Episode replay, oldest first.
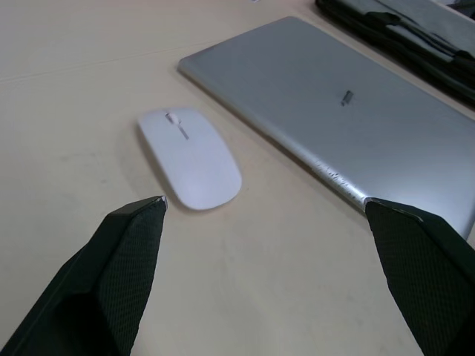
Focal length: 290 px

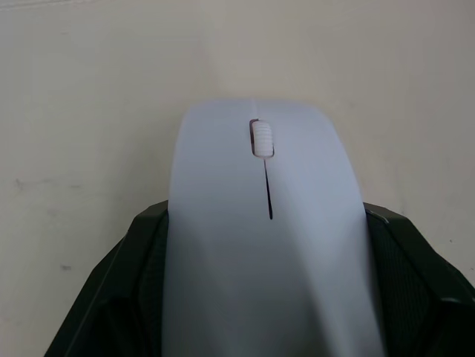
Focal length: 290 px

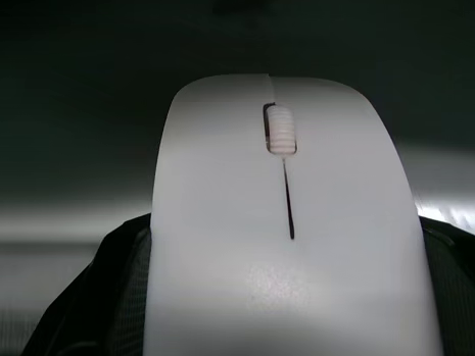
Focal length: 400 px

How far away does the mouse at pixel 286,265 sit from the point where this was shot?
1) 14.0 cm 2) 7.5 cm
2
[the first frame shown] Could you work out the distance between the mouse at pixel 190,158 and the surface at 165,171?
2.0 cm
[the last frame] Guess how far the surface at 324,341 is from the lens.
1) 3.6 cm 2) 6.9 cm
2
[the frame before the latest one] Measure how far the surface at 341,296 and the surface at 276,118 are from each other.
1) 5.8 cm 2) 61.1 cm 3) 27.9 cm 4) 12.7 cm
1
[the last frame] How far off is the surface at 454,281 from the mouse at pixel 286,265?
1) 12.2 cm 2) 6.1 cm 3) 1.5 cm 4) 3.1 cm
4
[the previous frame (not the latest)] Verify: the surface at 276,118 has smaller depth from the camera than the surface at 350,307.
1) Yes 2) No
2
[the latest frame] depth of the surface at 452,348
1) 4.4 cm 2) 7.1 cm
2
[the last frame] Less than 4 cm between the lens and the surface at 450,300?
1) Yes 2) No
2
